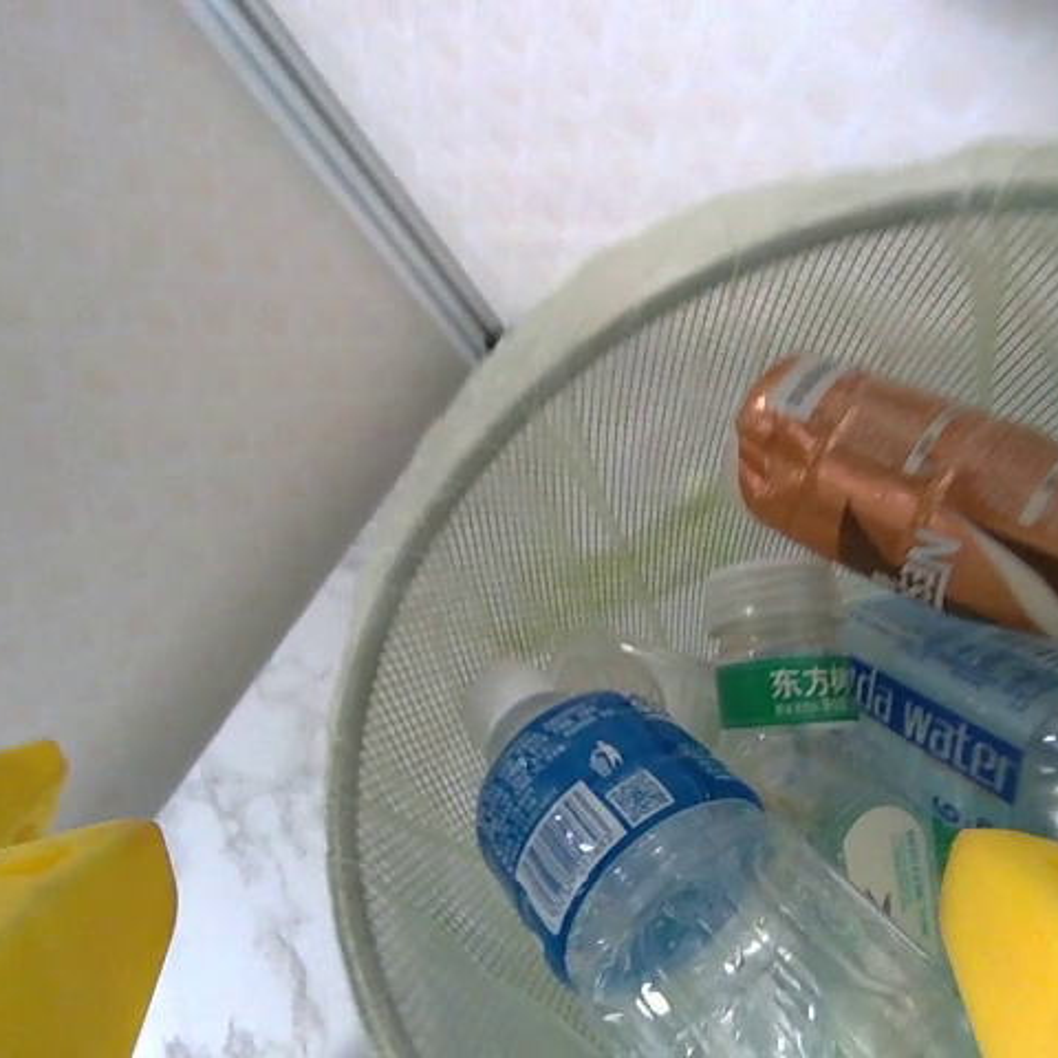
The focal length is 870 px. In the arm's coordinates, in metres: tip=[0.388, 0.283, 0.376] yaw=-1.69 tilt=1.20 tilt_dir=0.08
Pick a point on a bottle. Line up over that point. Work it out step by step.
Bottle: at (708, 937)
Spot straight below the gripper: (800, 1036)
Gap right in the picture ≈ -0.014 m
Gap up in the picture ≈ 0.018 m
Picture right, in the arm's axes = (cos(yaw), sin(yaw)) = (cos(-1.69), sin(-1.69)) = (-0.119, -0.993)
Picture up, in the arm's axes = (-sin(yaw), cos(yaw)) = (0.993, -0.119)
Move = gap right × picture right + gap up × picture up = -0.014 × (-0.119, -0.993) + 0.018 × (0.993, -0.119) = (0.020, 0.012) m
Goal = tip + move = (0.388, 0.283) + (0.020, 0.012) = (0.408, 0.295) m
Length of the move = √(0.020² + 0.012²) = 0.023 m
Lined up already (within 0.02 m)? 0.023 ≥ 0.02, so no
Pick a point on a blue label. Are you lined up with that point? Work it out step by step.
Blue label: at (605, 765)
Spot straight below the gripper: (800, 1036)
Gap right in the picture ≈ -0.034 m
Gap up in the picture ≈ 0.059 m
Picture right, in the arm's axes = (cos(yaw), sin(yaw)) = (cos(-1.69), sin(-1.69)) = (-0.119, -0.993)
Picture up, in the arm's axes = (-sin(yaw), cos(yaw)) = (0.993, -0.119)
Move = gap right × picture right + gap up × picture up = -0.034 × (-0.119, -0.993) + 0.059 × (0.993, -0.119) = (0.063, 0.027) m
Goal = tip + move = (0.388, 0.283) + (0.063, 0.027) = (0.451, 0.310) m
Length of the move = √(0.063² + 0.027²) = 0.069 m
Lined up (within 0.02 m)? 0.069 ≥ 0.02, so no
